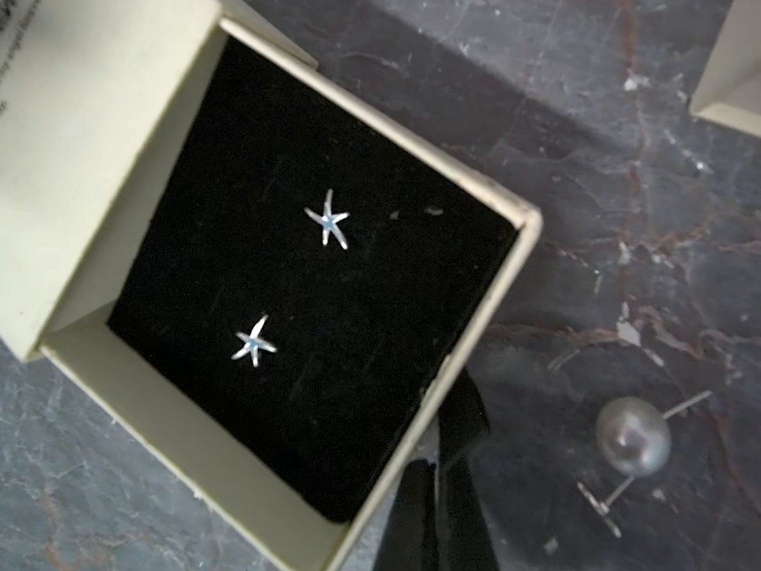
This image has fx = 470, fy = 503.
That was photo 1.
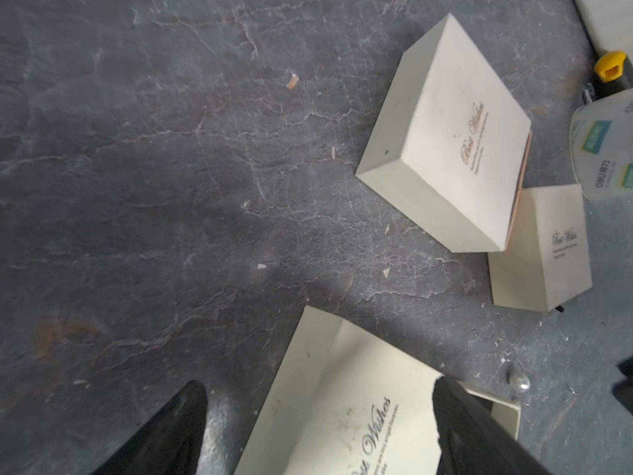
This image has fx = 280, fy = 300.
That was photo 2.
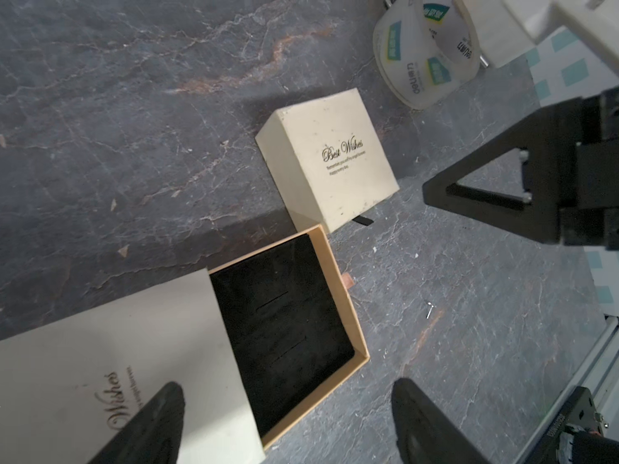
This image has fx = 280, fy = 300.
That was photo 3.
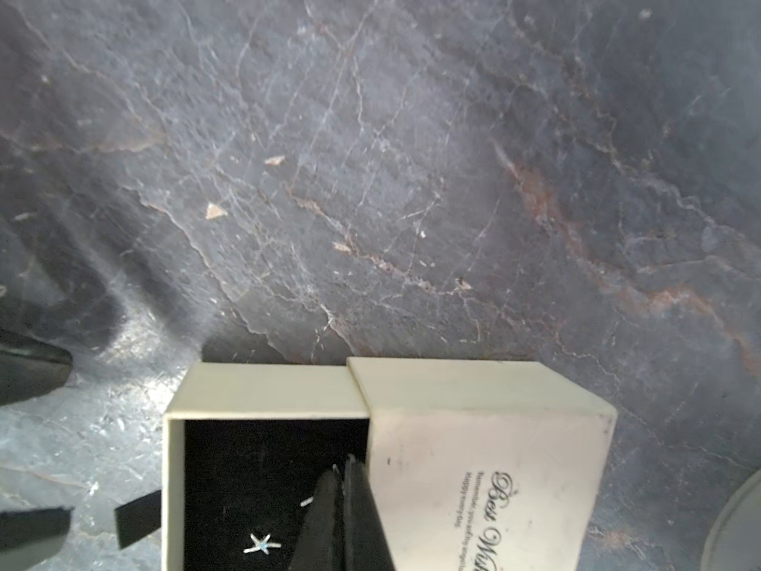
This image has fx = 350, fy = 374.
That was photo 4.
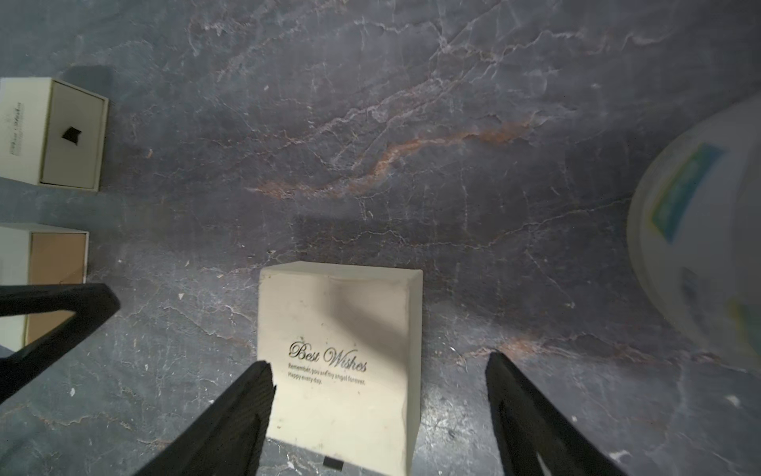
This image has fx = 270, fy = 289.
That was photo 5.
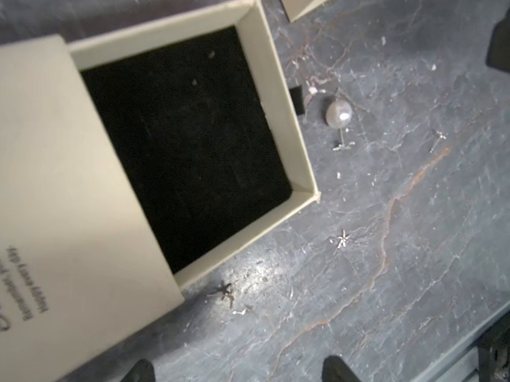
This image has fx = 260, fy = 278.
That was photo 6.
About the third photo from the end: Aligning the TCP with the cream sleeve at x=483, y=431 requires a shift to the right.
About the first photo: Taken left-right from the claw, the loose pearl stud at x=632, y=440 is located thirty-eight millimetres right.
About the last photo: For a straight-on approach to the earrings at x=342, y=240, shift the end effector sixty-six millimetres right and six millimetres up.
